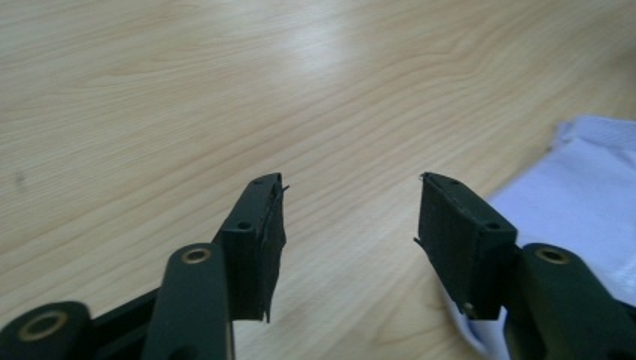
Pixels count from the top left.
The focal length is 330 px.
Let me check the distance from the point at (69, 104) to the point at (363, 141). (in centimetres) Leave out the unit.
19.0
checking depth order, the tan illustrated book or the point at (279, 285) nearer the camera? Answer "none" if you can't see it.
none
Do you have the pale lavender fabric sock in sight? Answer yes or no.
yes
